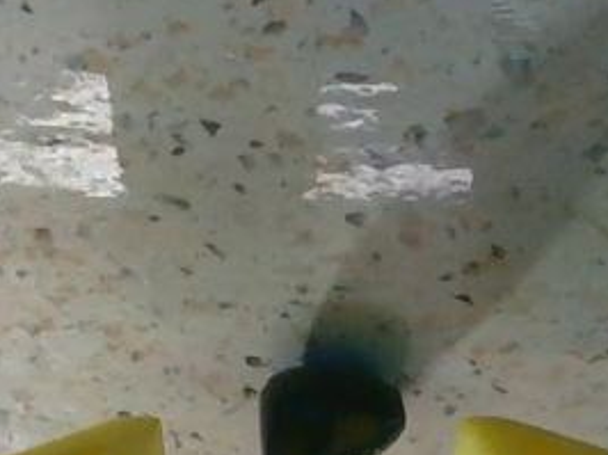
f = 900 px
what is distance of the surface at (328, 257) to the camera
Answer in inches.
4
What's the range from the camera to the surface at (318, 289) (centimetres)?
10
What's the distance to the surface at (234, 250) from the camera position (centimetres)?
10
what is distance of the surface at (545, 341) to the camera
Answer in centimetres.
10
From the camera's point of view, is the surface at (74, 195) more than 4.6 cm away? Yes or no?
Yes.
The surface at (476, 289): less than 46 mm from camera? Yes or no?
No.
